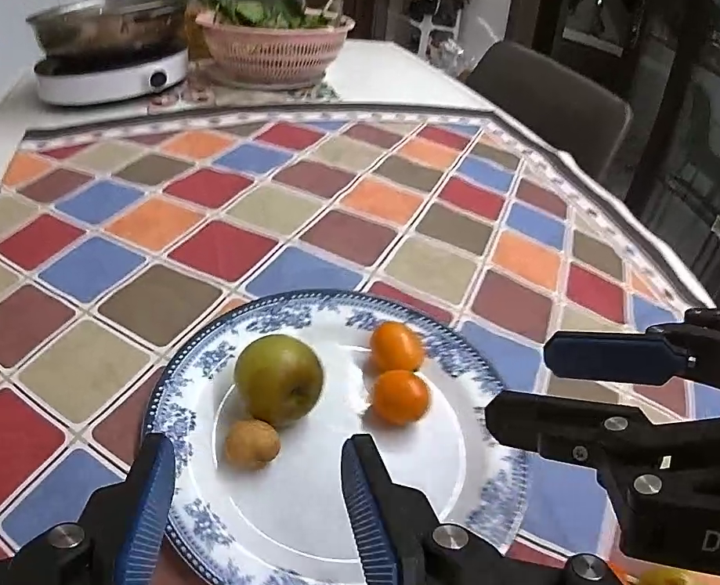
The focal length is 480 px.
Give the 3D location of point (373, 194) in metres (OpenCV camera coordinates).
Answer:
(0.015, -0.098, 0.477)

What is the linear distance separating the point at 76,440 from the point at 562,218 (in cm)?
51.9

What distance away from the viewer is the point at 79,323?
0.292m

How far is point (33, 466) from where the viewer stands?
0.208 metres

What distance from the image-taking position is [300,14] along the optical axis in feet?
2.392

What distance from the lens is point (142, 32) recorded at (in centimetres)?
54.5

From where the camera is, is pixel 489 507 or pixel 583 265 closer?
pixel 489 507

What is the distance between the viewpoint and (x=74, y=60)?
55.8cm

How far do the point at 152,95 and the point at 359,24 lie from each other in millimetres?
1902

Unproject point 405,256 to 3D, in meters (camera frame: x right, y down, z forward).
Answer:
(0.039, -0.030, 0.406)

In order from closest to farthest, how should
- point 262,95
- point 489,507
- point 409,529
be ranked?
point 409,529
point 489,507
point 262,95

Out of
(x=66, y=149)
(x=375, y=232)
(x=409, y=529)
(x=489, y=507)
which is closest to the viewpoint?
(x=409, y=529)

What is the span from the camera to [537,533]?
0.779 feet

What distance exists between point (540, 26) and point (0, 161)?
1.965 m

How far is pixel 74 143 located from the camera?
49.9 cm

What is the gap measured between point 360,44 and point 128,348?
1.005 metres

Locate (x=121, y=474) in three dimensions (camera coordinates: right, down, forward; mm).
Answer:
(-124, 97, 220)

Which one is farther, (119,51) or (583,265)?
(119,51)

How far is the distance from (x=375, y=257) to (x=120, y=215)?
230mm

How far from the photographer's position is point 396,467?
0.254 meters

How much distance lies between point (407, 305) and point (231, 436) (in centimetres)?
15.7

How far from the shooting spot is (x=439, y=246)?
426mm

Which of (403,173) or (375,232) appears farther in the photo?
(403,173)
